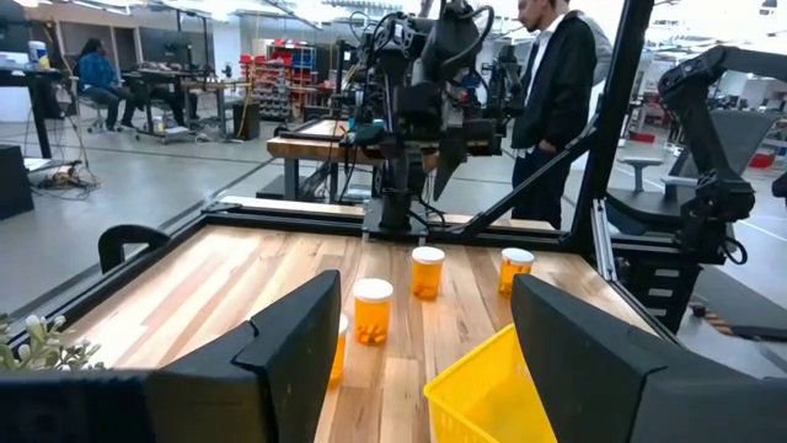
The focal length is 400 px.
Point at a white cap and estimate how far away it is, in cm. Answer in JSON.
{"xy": [373, 289], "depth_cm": 45.0}
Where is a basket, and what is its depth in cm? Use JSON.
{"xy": [482, 394], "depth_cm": 39.0}
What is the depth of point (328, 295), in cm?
9.0
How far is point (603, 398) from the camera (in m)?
0.068
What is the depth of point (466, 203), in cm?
304.5
